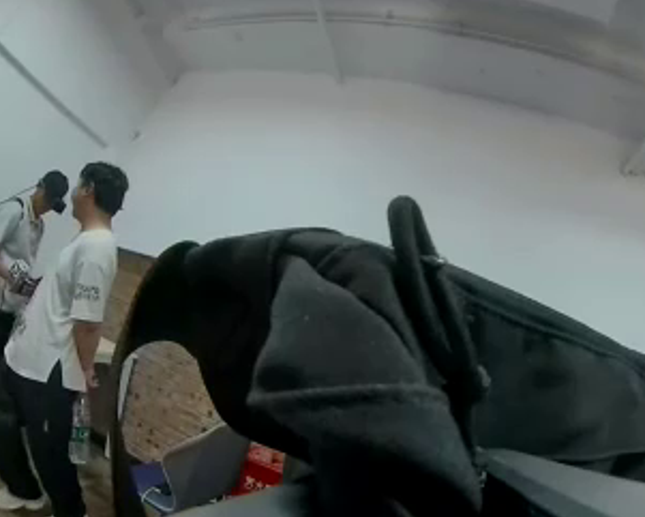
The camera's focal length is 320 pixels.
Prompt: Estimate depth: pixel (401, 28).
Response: 175.4 centimeters

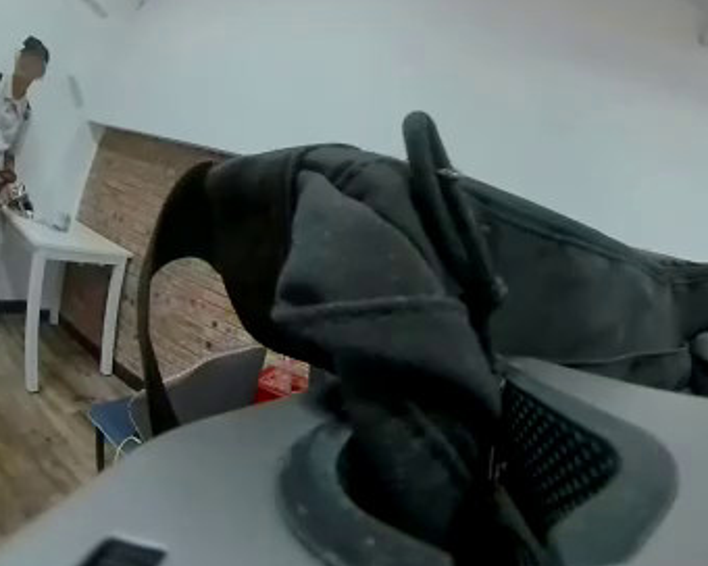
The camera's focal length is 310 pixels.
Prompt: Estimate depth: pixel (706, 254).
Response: 80.0 centimeters

